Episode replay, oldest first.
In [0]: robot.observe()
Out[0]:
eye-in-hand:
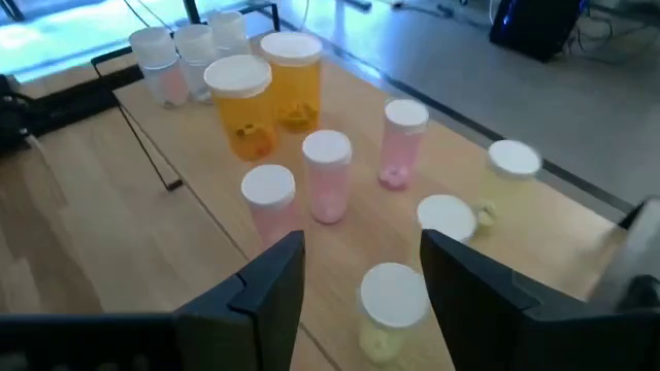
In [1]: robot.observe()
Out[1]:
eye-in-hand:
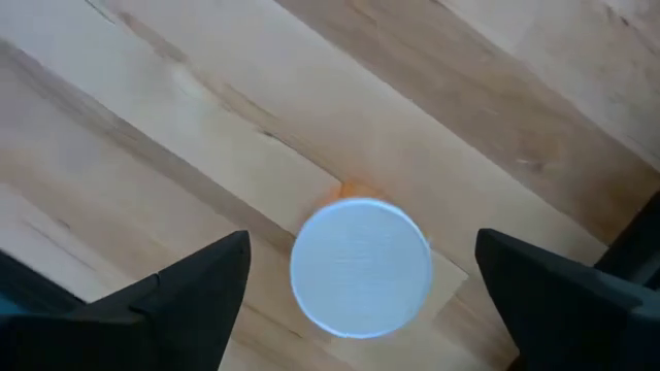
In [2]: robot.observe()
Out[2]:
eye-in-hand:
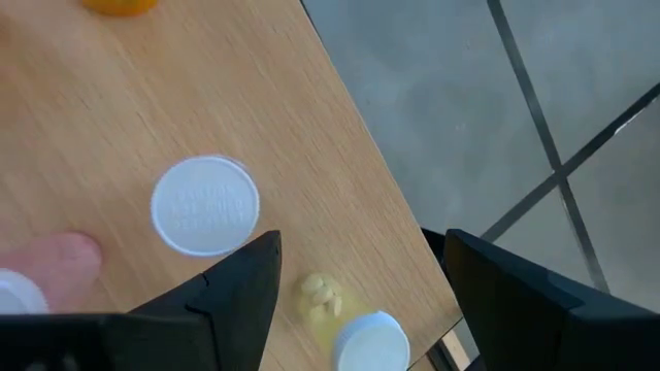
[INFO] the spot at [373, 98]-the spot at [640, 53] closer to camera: The spot at [373, 98].
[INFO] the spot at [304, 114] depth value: 155 mm.
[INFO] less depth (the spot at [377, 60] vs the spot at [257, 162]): The spot at [257, 162].
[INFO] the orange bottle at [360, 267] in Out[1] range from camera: 113 mm.
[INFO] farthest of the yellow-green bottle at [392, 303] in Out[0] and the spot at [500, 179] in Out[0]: The spot at [500, 179] in Out[0].
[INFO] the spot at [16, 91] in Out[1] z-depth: 163 mm.
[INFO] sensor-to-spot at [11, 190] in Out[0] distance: 428 mm.
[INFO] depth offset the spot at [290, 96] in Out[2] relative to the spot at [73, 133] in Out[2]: 30 mm.
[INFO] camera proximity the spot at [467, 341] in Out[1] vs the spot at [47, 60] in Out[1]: The spot at [47, 60] in Out[1].
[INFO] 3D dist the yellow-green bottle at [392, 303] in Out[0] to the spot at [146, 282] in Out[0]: 319 mm.
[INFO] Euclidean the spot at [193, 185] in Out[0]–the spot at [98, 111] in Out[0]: 420 mm.
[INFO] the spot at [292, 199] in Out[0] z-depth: 166 mm.
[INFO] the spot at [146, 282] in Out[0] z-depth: 348 mm.
